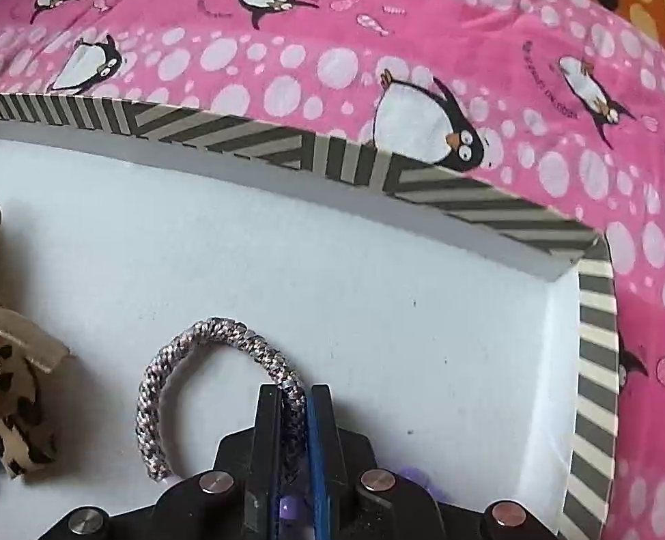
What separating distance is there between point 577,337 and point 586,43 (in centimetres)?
18.9

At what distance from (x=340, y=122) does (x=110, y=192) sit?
0.336ft

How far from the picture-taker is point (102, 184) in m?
0.16

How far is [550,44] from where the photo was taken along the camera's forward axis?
195 millimetres

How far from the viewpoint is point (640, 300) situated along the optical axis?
154 millimetres

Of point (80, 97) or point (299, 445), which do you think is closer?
point (299, 445)

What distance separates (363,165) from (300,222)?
1.31 inches

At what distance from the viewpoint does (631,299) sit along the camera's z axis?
0.15 meters

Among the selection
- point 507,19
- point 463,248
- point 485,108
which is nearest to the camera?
point 463,248

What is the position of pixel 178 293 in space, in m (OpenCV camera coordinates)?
(-0.053, 0.008, 0.139)

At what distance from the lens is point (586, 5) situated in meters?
0.20

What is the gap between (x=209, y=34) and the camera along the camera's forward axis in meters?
0.20

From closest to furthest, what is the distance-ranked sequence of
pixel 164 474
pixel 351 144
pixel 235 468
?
pixel 235 468 → pixel 164 474 → pixel 351 144

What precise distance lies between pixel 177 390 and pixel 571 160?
0.19 meters

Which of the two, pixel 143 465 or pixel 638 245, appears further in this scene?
pixel 638 245

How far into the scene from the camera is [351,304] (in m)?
0.14

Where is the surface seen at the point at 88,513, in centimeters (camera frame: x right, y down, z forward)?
(-4.4, 4.5, 5.9)

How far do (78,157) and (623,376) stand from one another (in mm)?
257

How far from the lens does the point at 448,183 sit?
13.3cm

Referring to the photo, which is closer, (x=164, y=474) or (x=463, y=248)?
(x=164, y=474)

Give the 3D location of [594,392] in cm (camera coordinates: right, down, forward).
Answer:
(8.2, 3.6, 10.9)

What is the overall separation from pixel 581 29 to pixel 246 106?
8.23 inches

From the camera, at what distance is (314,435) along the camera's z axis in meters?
0.10
